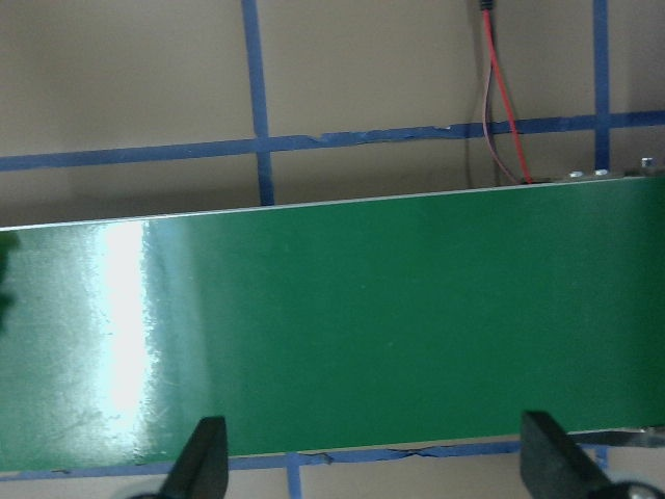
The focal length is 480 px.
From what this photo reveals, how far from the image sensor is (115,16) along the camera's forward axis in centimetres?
32.9

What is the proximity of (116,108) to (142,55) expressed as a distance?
4.1 cm

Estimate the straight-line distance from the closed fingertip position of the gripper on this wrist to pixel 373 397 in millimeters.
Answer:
135

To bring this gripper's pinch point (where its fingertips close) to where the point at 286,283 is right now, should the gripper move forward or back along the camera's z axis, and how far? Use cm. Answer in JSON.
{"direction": "forward", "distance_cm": 12.4}

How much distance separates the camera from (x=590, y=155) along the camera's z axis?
1.109 feet

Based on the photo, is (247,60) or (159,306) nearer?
(159,306)

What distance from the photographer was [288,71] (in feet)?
1.091

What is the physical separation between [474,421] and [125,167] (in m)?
0.288

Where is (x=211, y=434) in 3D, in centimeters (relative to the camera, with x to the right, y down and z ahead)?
(-3.4, 5.1, 13.3)

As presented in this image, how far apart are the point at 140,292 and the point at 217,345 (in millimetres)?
55

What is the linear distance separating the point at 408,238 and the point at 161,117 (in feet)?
0.638

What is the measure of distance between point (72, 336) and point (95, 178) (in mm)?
118

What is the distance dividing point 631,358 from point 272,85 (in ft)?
0.938

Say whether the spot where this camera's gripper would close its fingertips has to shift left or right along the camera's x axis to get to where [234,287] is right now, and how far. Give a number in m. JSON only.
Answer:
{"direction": "left", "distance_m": 0.071}

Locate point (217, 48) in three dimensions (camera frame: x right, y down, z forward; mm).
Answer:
(-80, -138, 331)

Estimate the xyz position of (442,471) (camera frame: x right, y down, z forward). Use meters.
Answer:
(0.084, 0.173, 0.376)

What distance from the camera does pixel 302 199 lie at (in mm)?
345

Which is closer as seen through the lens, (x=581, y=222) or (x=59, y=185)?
(x=581, y=222)

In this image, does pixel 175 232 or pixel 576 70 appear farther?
pixel 576 70

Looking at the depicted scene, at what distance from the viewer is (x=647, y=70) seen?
32.9cm

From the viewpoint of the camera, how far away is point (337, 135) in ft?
1.110

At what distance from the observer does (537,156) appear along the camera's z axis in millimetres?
338

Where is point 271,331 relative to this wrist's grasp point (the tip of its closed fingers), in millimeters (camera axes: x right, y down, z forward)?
(-49, -9, 128)

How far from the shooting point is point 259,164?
1.122ft

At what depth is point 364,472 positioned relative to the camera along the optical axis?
37.7 centimetres
